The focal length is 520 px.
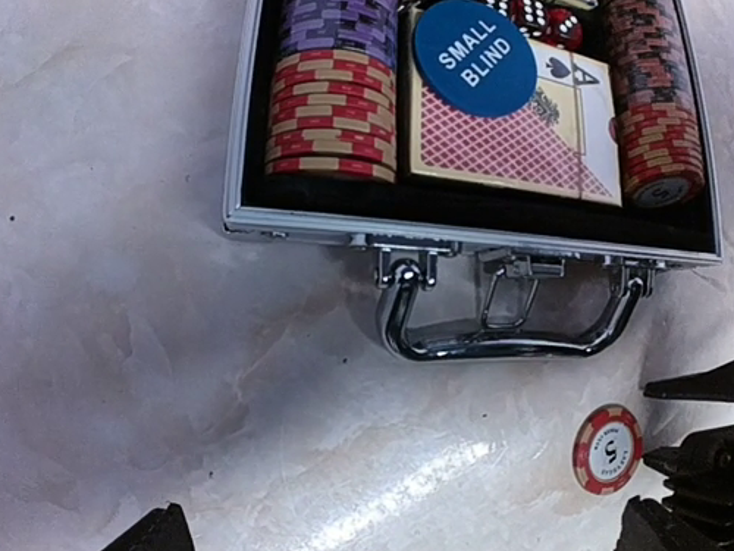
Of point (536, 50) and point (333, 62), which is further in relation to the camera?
point (536, 50)

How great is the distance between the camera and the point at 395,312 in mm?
160

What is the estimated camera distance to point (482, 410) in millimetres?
188

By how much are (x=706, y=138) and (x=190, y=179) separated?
0.221m

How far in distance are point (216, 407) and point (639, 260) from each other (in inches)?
6.31

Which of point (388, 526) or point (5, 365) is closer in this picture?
point (5, 365)

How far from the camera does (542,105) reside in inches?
7.02

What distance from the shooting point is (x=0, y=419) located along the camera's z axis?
5.51 inches

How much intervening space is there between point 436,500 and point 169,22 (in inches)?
8.02

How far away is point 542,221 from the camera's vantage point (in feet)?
0.552

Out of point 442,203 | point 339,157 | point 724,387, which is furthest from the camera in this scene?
point 724,387

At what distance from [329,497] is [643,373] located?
0.495ft

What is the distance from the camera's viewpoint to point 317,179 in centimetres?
14.0

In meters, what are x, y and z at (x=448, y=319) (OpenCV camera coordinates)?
(0.029, 0.016, 0.185)

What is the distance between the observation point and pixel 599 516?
7.84 inches

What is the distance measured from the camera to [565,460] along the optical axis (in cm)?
19.7

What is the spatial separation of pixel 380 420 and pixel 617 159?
13.7cm

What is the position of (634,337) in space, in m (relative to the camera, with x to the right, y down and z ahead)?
(0.121, 0.028, 0.213)

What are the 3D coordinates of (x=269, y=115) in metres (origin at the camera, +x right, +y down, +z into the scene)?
(-0.029, -0.047, 0.145)

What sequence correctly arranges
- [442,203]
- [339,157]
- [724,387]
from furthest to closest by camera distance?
1. [724,387]
2. [442,203]
3. [339,157]

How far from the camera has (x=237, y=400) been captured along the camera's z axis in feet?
0.538

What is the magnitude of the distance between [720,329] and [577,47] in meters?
0.165

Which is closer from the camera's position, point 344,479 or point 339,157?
point 339,157
